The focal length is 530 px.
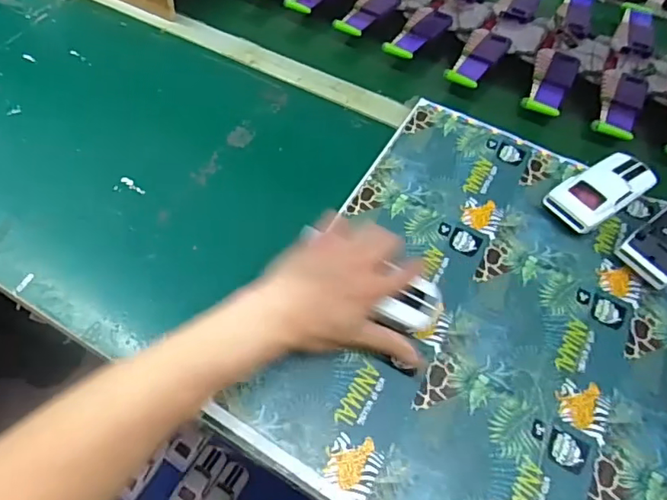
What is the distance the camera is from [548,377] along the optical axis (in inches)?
19.35

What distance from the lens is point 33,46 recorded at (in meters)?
0.652

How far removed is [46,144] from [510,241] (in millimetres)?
515

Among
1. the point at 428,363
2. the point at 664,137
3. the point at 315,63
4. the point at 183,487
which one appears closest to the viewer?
the point at 428,363

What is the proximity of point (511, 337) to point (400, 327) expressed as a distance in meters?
0.104

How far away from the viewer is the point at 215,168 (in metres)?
0.572

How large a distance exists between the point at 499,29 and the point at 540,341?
18.63 inches

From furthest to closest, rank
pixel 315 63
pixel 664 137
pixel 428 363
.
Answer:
1. pixel 315 63
2. pixel 664 137
3. pixel 428 363

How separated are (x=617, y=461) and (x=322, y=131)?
424 millimetres

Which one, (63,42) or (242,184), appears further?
(63,42)

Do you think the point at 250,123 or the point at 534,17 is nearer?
the point at 250,123

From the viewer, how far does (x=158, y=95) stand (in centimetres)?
62.1

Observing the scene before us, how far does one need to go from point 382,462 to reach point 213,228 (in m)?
0.266

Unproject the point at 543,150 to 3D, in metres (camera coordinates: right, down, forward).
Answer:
(0.245, -0.120, 0.655)

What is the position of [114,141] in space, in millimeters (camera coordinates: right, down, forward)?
(-250, -124, 576)

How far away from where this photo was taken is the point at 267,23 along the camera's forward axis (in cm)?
77.8

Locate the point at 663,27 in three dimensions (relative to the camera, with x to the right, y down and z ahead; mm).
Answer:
(475, -325, 812)

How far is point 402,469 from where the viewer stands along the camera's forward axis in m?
0.429

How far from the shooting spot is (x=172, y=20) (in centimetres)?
71.0

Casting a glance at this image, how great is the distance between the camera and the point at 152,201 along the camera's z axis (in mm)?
542

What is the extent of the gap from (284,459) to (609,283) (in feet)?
1.185

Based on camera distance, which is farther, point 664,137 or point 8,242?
point 664,137

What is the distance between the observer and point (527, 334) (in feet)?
1.682
